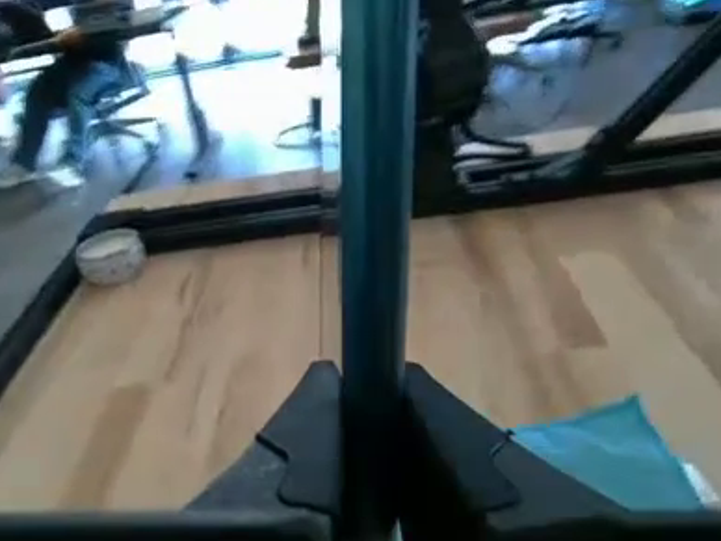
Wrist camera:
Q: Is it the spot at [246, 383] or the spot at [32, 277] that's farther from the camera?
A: the spot at [32, 277]
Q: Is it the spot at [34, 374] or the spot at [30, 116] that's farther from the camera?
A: the spot at [30, 116]
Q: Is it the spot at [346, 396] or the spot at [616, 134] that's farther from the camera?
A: the spot at [616, 134]
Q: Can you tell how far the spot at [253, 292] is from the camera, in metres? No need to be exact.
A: around 0.53m
